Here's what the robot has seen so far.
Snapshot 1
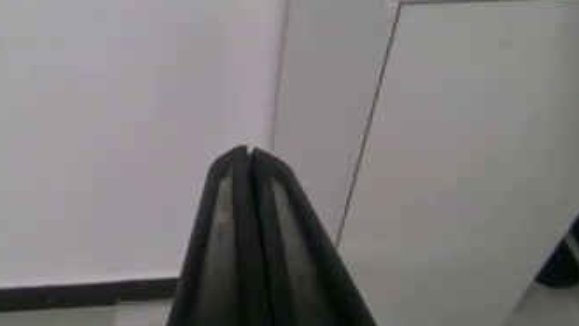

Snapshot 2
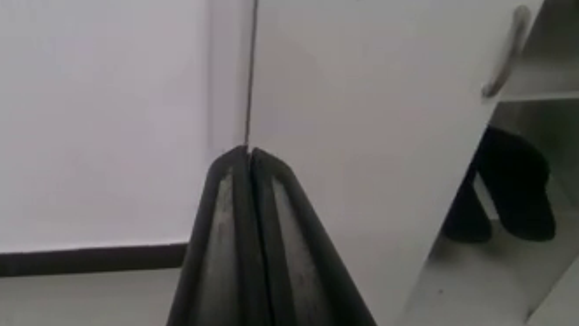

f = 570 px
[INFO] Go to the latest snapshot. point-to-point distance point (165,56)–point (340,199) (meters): 0.324
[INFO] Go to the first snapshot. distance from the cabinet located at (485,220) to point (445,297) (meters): 0.131
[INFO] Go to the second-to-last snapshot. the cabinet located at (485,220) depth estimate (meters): 0.560
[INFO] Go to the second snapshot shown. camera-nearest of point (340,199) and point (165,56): point (340,199)
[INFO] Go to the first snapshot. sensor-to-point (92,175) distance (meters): 0.787
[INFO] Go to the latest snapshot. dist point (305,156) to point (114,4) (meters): 0.334
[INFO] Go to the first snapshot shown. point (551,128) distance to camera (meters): 0.489
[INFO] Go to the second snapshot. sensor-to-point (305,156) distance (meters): 0.562
